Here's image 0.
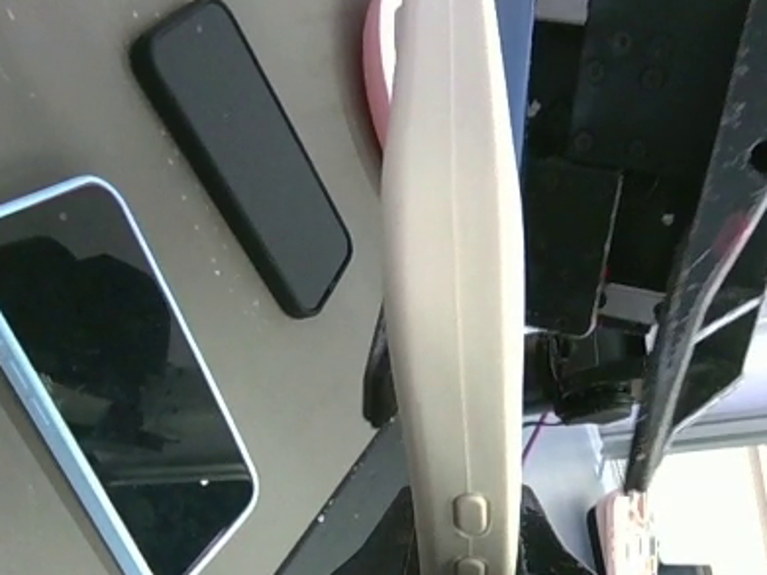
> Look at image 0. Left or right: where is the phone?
left
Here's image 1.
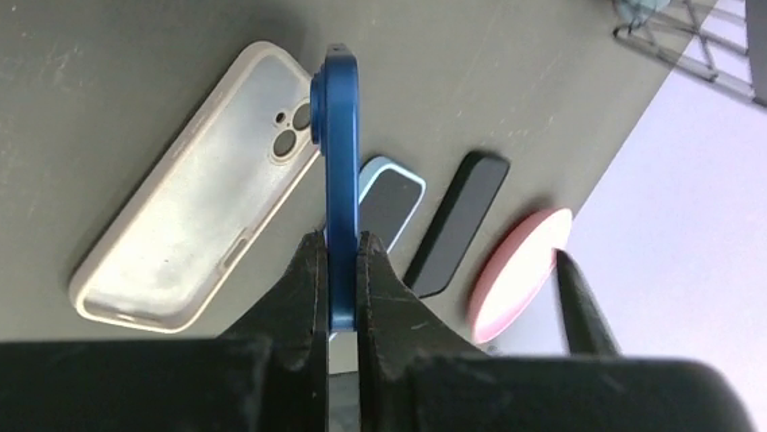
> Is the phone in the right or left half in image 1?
left
